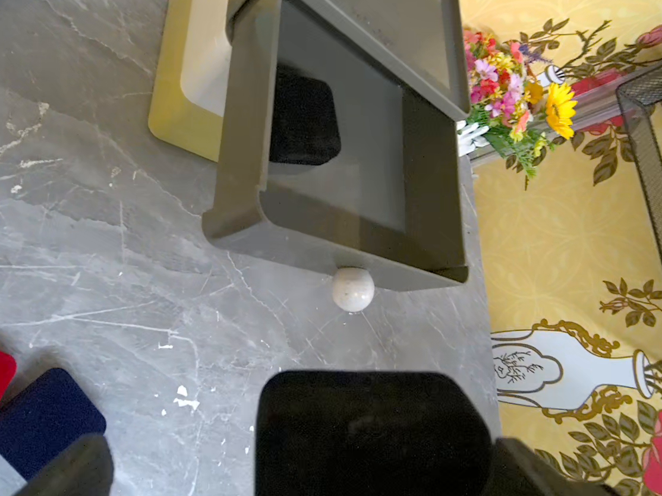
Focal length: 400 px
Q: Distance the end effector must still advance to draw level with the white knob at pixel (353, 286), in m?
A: The along-axis distance from the fingertips to the white knob at pixel (353, 286) works out to 0.151 meters.
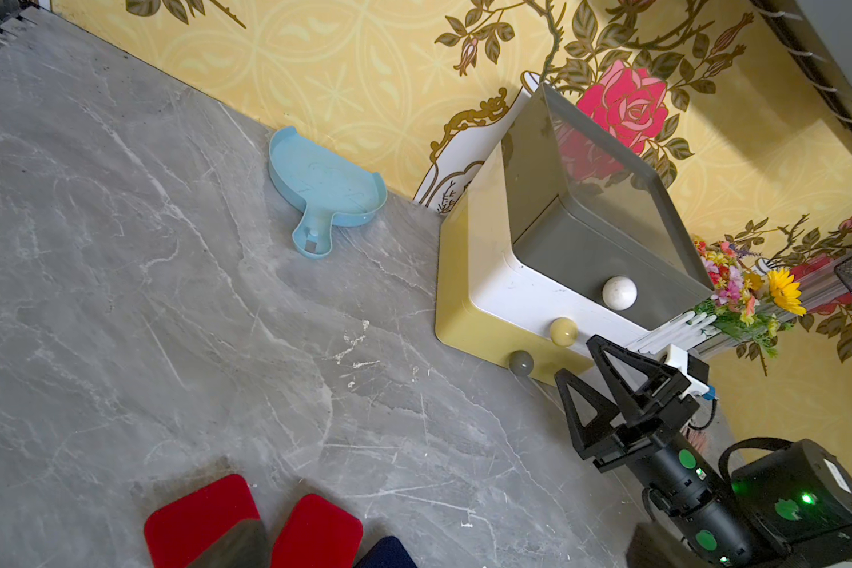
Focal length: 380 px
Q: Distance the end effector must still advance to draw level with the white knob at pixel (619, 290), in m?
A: The along-axis distance from the fingertips to the white knob at pixel (619, 290) works out to 0.261 meters.
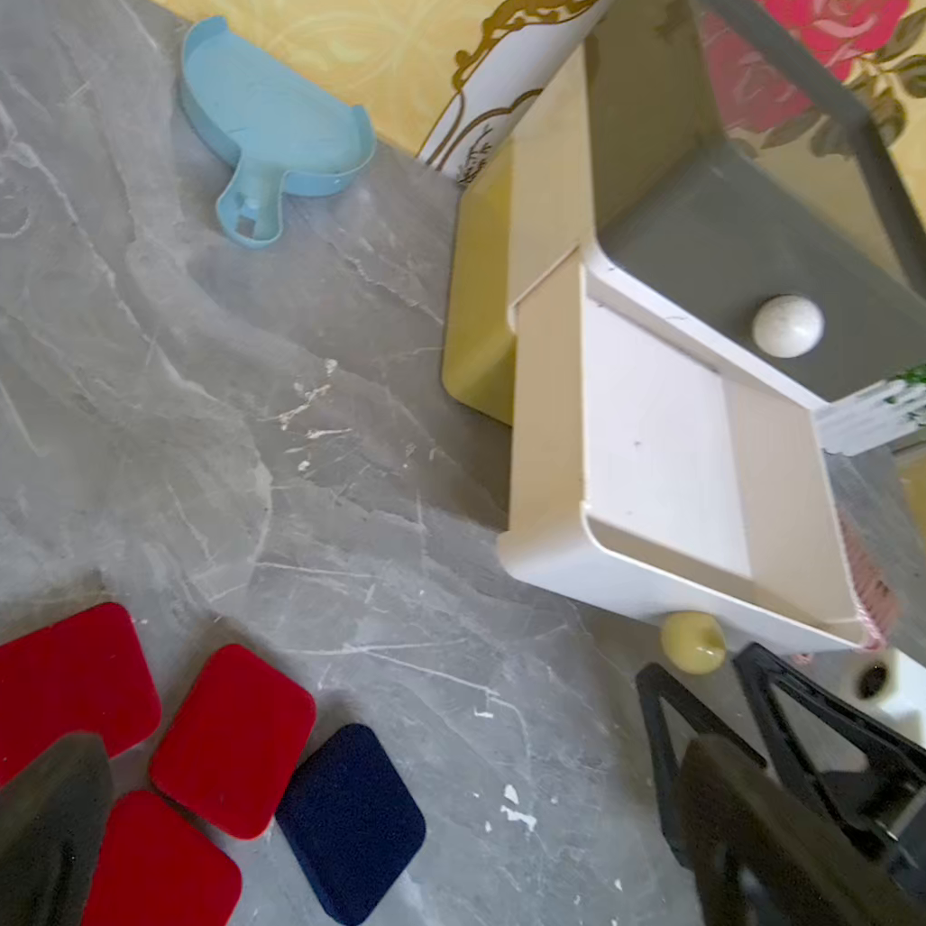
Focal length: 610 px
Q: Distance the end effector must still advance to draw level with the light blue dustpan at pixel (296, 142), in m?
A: The along-axis distance from the fingertips to the light blue dustpan at pixel (296, 142) works out to 0.414 meters.
